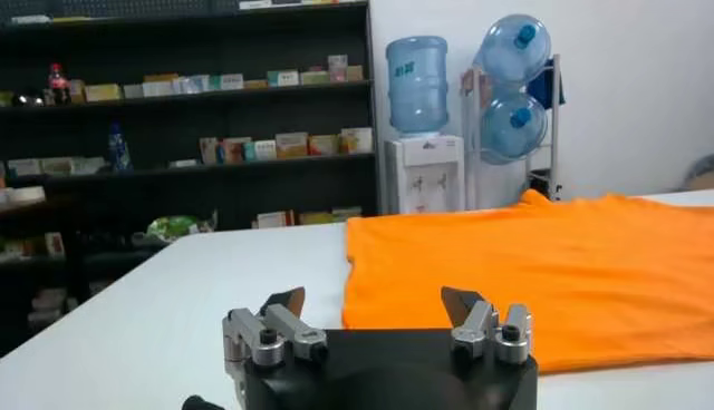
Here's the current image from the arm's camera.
(1) Check which of point (343, 310) and point (225, 156) is farther from the camera.
Solution: Between point (225, 156) and point (343, 310), the one that lies farther from the camera is point (225, 156).
(2) Of the two, point (275, 290) and point (663, 40), which is closest to the camera?
Solution: Of point (275, 290) and point (663, 40), the shallower in depth is point (275, 290).
(3) What's the straight distance from point (343, 310) over to point (663, 40)?
Solution: The direct distance between point (343, 310) and point (663, 40) works out to 2.39m.
(4) Point (19, 172) — depth?
Solution: Measured from the camera, point (19, 172) is 1.74m away.
(5) How far is point (128, 177) from where the picture was taken?
Solution: The picture puts point (128, 177) at a depth of 1.81m.
